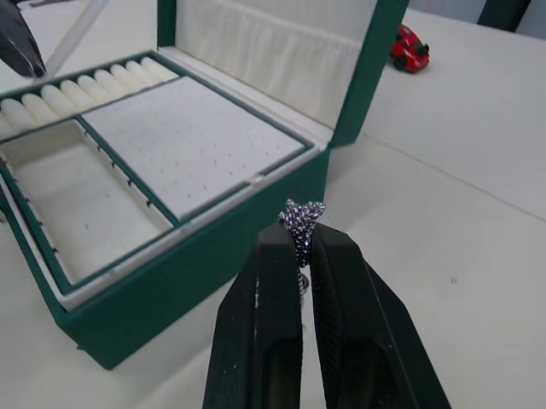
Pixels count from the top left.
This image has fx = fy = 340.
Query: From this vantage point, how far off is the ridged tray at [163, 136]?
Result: around 216 mm
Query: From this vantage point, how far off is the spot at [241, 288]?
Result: around 71 mm
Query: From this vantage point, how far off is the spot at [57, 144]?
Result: around 232 mm
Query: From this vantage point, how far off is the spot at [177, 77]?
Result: around 280 mm
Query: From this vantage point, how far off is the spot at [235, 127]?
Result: around 221 mm
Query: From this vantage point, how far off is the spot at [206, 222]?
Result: around 167 mm
